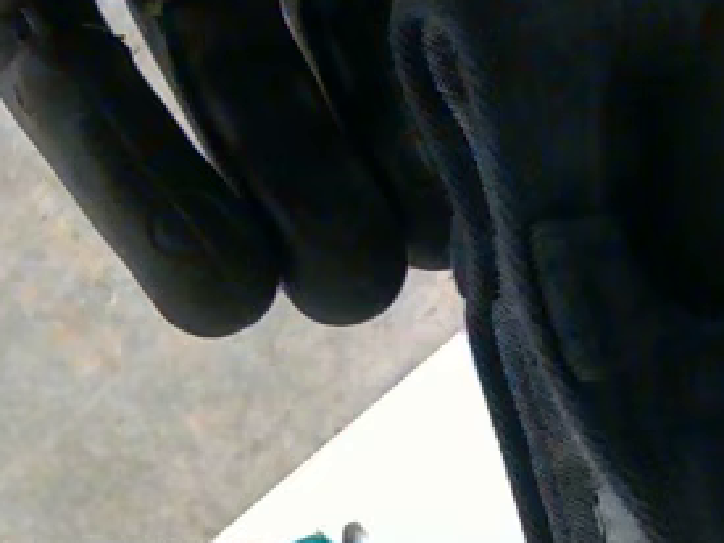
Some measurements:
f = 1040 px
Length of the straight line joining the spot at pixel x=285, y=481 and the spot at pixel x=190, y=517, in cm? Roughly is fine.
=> 7 cm.
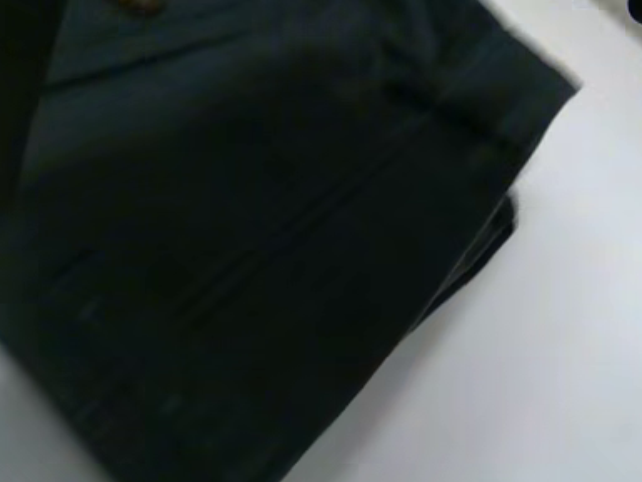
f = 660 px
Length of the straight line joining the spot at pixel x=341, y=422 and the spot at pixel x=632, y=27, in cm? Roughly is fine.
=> 50 cm.
